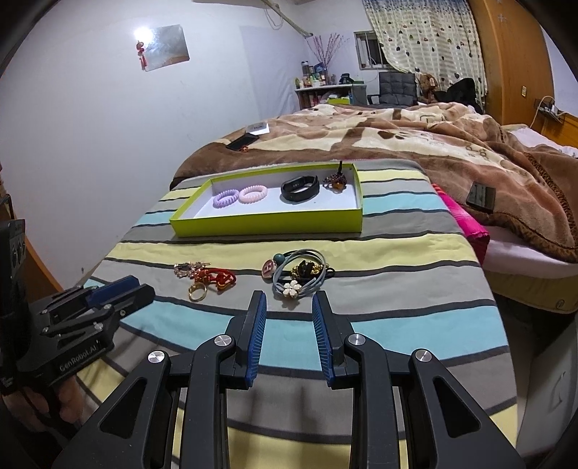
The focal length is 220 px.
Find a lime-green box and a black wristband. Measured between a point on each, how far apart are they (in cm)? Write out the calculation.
Lime-green box: pixel (332, 212), depth ~ 24.7 cm
Black wristband: pixel (289, 186), depth ~ 35.8 cm
Difference in the image plane ~ 7.5 cm
Depth difference = 35.8 - 24.7 = 11.1 cm
Distance = sqrt(difference in the image plane**2 + depth difference**2) = sqrt(7.5**2 + 11.1**2) = 13.4 cm
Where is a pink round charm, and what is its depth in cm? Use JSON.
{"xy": [267, 269], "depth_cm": 22.5}
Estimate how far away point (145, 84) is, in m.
1.020
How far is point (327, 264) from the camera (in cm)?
21.8
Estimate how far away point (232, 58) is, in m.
1.448
